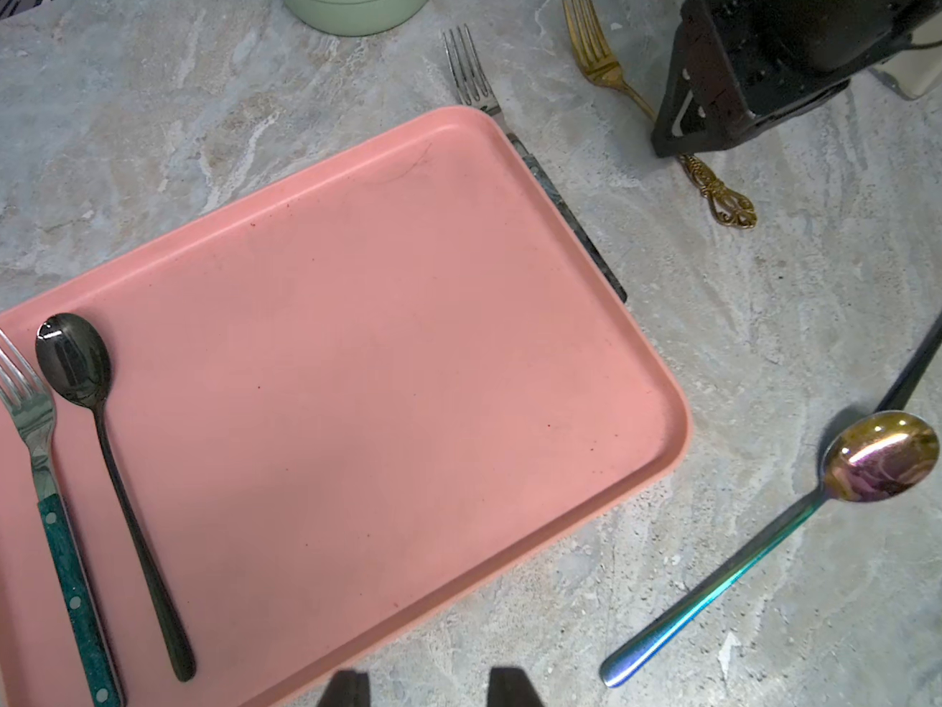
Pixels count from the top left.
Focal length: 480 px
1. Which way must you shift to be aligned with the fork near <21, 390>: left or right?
left
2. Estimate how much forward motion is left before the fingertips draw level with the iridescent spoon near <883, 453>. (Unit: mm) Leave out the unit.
153
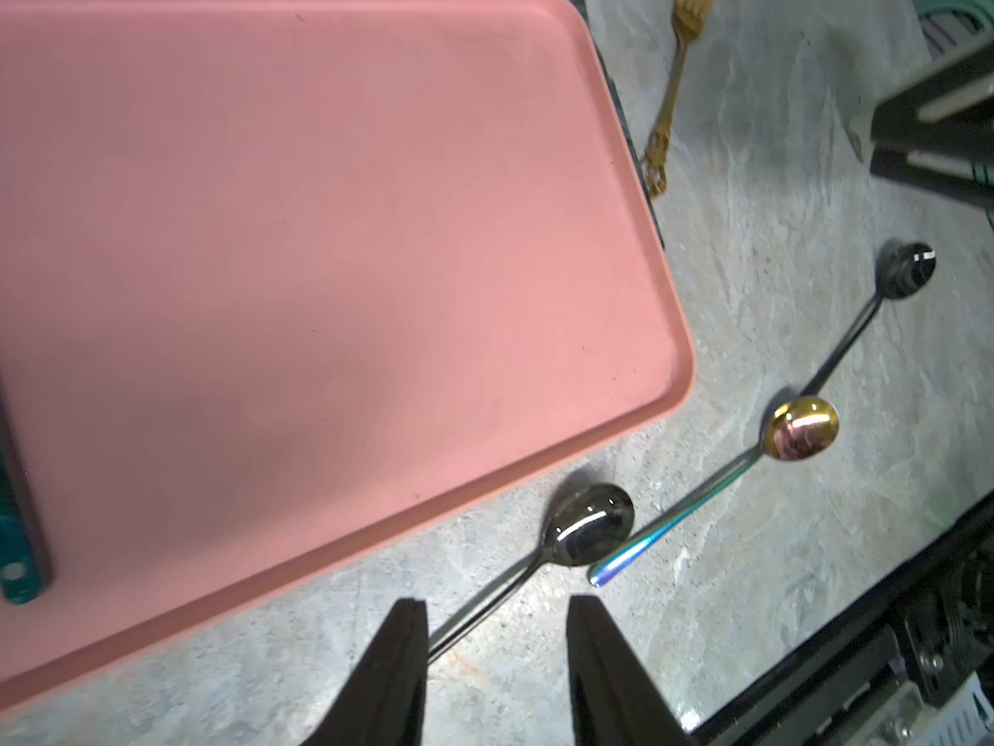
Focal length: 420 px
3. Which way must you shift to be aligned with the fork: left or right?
right
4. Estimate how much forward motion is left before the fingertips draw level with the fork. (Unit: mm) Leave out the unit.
276
